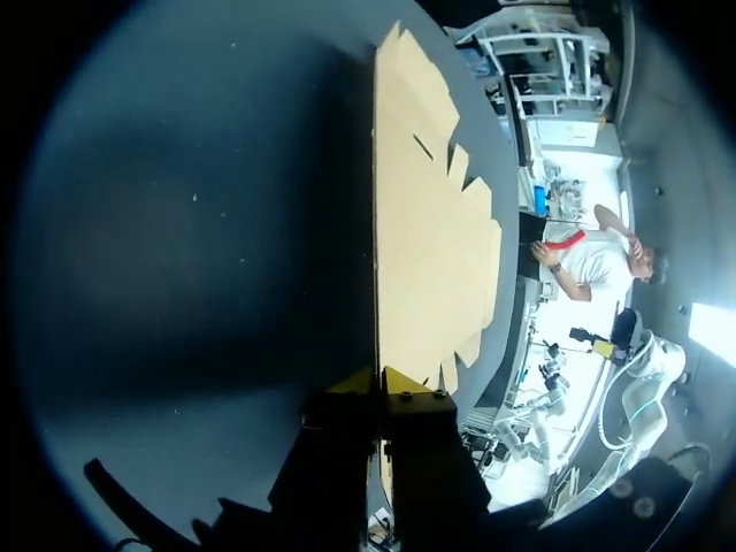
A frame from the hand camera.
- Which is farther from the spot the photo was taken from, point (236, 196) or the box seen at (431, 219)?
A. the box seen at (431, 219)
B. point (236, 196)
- A
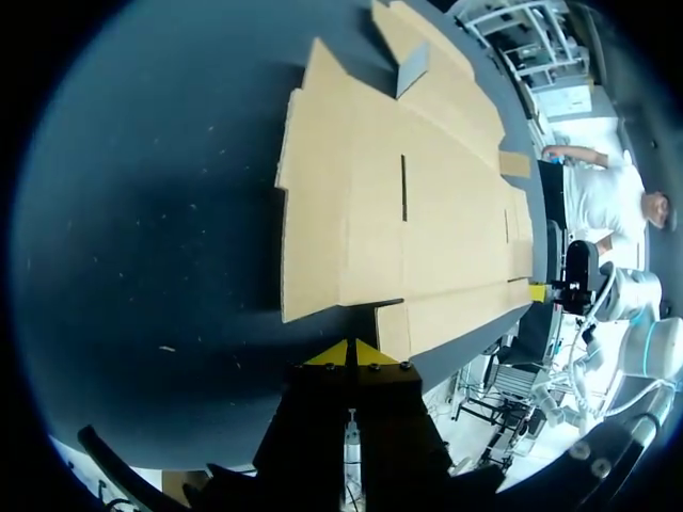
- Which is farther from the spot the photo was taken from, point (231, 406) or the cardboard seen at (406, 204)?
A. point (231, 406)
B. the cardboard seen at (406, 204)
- B
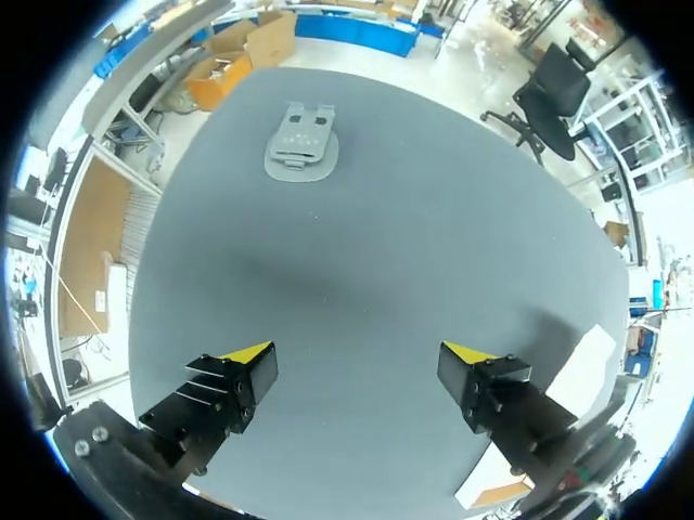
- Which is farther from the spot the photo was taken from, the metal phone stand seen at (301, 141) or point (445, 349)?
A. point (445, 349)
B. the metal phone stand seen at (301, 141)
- B
